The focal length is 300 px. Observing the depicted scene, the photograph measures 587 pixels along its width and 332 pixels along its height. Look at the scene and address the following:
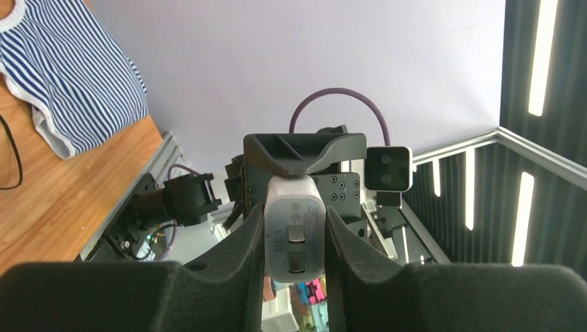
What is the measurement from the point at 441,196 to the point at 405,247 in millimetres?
836

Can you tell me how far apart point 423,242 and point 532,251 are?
143.3cm

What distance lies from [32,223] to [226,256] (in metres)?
0.39

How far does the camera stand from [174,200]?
49.8cm

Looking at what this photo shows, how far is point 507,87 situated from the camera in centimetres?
240.0

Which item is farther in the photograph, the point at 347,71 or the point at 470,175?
the point at 470,175

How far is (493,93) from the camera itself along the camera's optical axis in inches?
34.54

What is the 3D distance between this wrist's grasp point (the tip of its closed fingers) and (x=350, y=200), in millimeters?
114

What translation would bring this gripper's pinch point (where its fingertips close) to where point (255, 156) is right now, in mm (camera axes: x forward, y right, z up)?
(46, -28, 27)

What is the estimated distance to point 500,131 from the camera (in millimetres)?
935

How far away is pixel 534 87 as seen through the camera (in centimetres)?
204.0

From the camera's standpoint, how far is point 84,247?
0.41 m

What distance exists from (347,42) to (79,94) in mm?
582

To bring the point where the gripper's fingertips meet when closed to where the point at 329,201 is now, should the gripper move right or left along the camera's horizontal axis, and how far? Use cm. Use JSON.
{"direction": "right", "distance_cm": 2.6}

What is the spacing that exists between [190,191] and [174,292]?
0.49m

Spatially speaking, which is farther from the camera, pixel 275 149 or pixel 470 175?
pixel 470 175

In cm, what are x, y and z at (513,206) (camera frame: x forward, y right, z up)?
(283.8, 206.7, -36.0)

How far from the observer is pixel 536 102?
206.9 centimetres

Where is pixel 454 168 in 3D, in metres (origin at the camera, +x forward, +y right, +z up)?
(3.541, 1.854, 0.007)

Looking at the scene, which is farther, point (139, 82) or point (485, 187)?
point (485, 187)

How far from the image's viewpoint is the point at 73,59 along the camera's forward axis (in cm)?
47.7

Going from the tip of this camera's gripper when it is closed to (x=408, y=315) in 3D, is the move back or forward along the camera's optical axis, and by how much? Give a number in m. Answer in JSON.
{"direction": "back", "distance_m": 0.112}

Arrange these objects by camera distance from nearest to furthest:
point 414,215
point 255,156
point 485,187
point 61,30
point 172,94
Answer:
point 255,156 < point 61,30 < point 172,94 < point 485,187 < point 414,215

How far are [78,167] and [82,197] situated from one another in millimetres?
46

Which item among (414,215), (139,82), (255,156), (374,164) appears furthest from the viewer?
(414,215)

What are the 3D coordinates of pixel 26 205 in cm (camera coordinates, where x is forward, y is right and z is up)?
(34.1, -31.5, -4.2)

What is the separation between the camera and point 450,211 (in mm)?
3832
